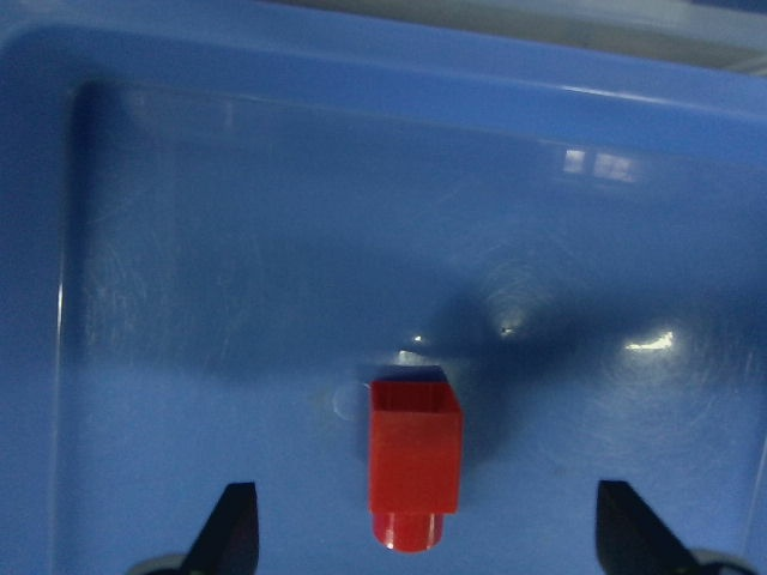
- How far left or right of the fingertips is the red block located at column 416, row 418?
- left 0.2 centimeters
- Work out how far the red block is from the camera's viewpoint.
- 18.9 centimeters
